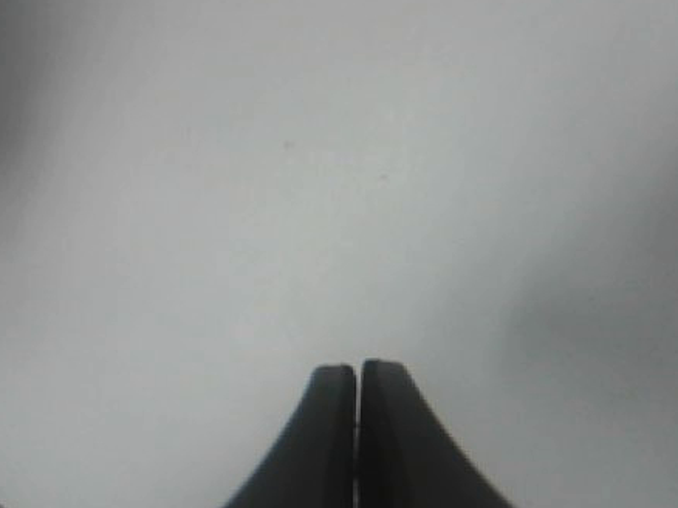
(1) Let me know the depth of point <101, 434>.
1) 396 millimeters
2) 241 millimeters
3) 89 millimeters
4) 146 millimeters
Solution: 2
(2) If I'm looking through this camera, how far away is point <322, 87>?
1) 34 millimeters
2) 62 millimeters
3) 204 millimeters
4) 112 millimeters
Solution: 3
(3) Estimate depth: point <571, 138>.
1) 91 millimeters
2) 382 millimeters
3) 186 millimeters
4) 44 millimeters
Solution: 3
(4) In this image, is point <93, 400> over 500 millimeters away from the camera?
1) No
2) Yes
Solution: 1
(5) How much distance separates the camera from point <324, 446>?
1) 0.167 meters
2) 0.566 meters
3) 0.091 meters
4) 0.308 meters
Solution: 3
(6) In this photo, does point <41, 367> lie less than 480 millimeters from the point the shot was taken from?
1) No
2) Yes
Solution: 2
